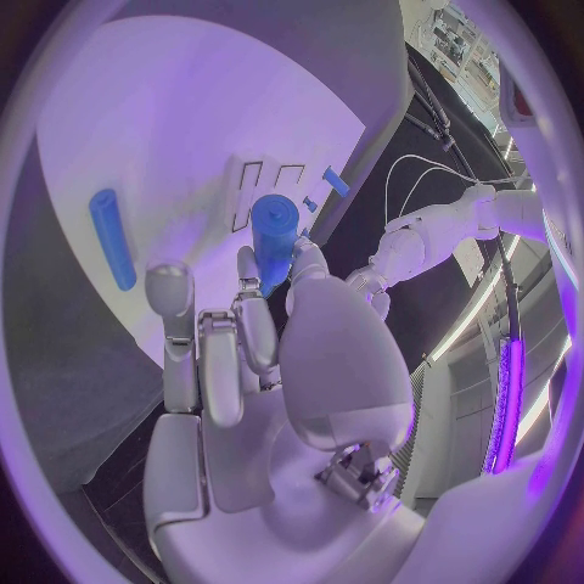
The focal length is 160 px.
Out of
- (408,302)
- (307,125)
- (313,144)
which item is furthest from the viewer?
(408,302)

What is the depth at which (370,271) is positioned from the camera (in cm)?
31.4

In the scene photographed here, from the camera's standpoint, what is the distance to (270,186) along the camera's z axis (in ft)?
0.440

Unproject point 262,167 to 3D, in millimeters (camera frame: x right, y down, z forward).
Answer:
(-18, -77, 113)

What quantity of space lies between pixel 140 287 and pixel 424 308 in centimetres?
124.6

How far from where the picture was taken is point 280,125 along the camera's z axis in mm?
111

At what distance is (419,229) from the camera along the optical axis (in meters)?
0.260

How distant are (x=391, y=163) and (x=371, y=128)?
39.7 centimetres

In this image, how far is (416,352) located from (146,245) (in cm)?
133.4

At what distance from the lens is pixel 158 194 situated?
7.3 cm

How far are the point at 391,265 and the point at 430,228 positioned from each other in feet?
0.362

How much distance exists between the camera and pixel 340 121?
0.537ft

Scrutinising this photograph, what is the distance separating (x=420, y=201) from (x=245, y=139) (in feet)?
2.554

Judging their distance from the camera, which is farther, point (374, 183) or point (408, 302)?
point (408, 302)

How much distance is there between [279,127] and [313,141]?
0.216ft

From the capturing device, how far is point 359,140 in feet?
0.844

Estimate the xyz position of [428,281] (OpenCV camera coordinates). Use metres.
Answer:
(0.885, -0.048, 0.797)

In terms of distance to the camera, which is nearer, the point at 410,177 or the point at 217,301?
the point at 217,301

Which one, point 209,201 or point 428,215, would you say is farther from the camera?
point 428,215

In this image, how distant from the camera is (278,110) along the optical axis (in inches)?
3.83

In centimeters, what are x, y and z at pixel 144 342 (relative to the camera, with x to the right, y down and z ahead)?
(-14.9, 4.3, 13.3)

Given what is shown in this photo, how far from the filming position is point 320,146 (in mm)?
175

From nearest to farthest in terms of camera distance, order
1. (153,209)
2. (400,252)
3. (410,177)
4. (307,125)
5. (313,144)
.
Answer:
(153,209) → (307,125) → (313,144) → (400,252) → (410,177)
